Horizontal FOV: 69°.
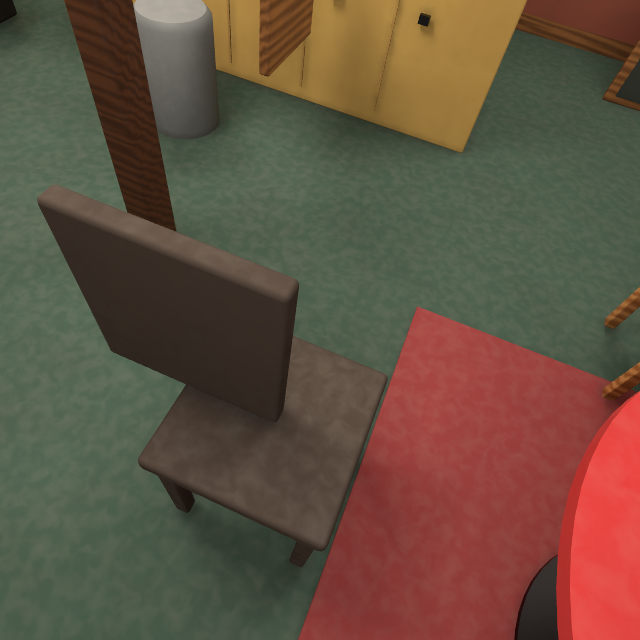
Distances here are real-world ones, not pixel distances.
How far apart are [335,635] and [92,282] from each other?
3.696 ft

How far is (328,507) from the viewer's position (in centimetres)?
102.4

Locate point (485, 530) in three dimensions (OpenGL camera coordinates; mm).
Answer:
(528, -671, -1496)

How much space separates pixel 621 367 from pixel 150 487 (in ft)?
6.126

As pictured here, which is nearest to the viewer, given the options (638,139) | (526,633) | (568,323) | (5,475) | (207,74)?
(526,633)

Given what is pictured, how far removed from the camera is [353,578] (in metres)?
1.376

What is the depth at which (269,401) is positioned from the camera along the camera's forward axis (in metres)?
1.021

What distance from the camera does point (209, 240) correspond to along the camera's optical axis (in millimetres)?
2070

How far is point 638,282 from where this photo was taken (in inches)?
87.88

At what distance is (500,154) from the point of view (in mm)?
2692

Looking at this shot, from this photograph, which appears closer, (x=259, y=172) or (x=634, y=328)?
(x=634, y=328)

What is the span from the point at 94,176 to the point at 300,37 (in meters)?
1.147

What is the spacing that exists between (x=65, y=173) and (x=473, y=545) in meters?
2.299

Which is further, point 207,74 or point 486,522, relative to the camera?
point 207,74

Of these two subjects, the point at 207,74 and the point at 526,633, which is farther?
the point at 207,74

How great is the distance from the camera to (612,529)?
788 mm

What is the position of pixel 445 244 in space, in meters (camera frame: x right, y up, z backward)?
(0.596, 0.359, -2.227)

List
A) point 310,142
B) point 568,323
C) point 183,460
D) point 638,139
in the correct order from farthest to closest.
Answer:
point 638,139 → point 310,142 → point 568,323 → point 183,460

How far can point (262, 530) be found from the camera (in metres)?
1.434

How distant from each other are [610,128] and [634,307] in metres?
1.686

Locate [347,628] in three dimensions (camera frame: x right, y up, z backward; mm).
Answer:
(77, -859, -1305)

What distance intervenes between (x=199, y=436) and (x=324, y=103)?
7.469 ft

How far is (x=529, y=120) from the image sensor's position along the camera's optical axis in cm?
293.4
